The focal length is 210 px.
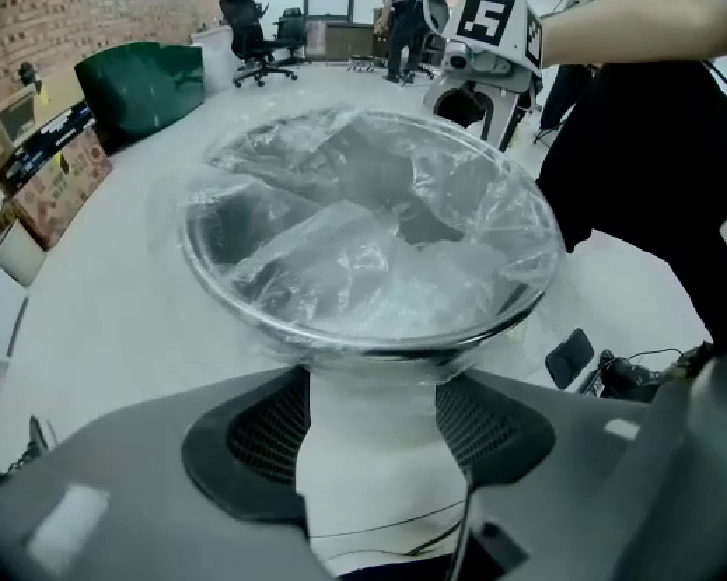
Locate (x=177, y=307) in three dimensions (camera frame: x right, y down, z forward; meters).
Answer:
(-0.387, 0.044, 0.364)

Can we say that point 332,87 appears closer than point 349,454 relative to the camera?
No

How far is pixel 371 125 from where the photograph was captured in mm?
178

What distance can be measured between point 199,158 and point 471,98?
0.990 meters

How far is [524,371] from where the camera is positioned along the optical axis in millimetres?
347

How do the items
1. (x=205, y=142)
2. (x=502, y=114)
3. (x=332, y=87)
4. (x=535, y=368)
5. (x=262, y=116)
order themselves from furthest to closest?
1. (x=332, y=87)
2. (x=262, y=116)
3. (x=205, y=142)
4. (x=535, y=368)
5. (x=502, y=114)

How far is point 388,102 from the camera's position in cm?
111.8

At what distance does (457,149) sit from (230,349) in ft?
1.454

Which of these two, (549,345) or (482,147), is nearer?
(482,147)

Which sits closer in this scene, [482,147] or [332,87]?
[482,147]

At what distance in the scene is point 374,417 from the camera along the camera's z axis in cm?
31.0

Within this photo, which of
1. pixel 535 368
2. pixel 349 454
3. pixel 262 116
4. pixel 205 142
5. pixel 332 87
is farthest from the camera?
pixel 332 87

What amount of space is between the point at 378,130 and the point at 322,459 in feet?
1.431

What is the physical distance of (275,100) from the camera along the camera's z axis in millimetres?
1083

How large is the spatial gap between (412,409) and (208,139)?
4.333 feet

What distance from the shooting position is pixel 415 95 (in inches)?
52.18

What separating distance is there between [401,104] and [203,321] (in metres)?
1.645

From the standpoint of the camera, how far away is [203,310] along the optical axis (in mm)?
368

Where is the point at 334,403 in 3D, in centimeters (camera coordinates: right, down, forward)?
(-4.7, 18.0, 31.7)

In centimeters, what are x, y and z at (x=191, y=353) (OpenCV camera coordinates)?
(-31.5, 12.2, 32.6)

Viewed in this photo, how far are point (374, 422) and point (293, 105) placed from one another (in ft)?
5.189

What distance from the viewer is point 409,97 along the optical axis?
4.189 feet

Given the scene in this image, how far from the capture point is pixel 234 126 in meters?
0.821
